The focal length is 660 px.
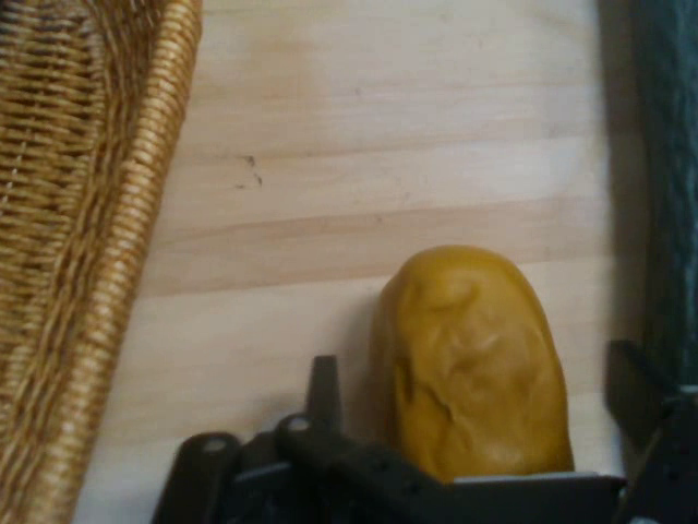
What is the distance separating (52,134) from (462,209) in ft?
0.49

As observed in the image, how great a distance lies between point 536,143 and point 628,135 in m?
0.04

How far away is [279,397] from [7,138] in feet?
0.43

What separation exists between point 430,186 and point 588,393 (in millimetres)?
93

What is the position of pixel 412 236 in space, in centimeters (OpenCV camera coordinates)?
(2.3, -0.9, 24.0)

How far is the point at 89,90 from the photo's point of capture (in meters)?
0.24

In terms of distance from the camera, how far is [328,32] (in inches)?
9.88

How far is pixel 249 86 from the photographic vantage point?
0.804ft

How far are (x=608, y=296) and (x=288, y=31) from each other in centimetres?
15.4

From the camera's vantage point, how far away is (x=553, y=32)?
0.26 m

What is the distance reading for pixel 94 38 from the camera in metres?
0.24

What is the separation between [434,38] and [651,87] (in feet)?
0.27

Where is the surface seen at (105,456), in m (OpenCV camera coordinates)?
(-0.081, 0.065, 0.221)

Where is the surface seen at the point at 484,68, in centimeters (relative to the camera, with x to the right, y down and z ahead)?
(5.2, -7.4, 25.4)

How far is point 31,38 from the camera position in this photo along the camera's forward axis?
0.792ft

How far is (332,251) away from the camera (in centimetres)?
23.7

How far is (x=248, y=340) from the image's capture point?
0.755 feet

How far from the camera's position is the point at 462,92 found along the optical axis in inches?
9.89
